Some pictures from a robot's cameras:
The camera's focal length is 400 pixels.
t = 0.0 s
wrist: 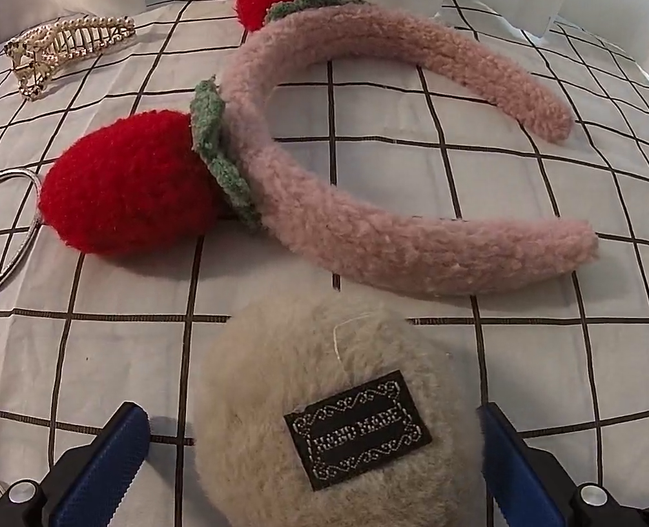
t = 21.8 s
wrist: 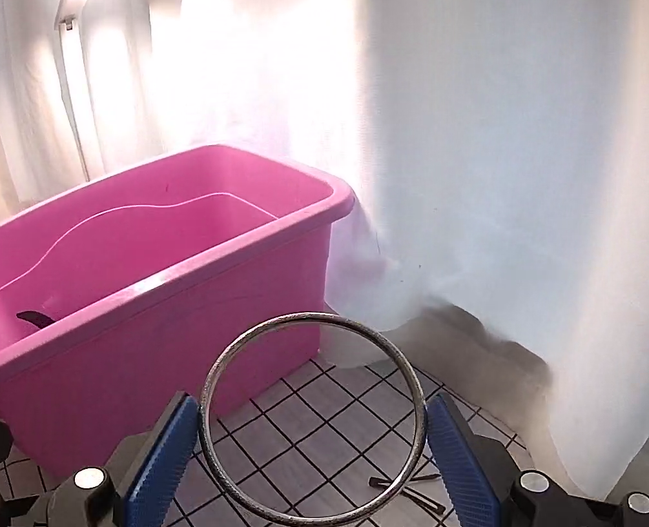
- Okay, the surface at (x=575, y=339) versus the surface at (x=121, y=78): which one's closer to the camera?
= surface at (x=575, y=339)
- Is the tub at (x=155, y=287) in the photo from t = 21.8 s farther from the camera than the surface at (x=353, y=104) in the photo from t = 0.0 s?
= yes
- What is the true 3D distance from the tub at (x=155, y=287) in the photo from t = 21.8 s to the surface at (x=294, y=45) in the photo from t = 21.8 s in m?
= 0.297
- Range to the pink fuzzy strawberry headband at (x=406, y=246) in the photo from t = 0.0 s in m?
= 0.109
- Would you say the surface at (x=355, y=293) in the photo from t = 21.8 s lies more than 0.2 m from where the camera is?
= yes
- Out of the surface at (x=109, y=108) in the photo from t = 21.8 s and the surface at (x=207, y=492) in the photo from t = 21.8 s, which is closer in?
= surface at (x=207, y=492) in the photo from t = 21.8 s
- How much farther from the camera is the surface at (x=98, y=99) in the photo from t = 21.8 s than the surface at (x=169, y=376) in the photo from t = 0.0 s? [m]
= 0.375
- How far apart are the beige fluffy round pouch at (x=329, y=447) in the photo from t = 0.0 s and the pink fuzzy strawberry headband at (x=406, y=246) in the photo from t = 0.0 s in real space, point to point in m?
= 0.060
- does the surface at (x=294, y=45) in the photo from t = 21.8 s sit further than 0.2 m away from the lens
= yes
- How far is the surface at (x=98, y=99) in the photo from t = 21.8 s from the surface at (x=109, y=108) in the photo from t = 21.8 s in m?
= 0.026
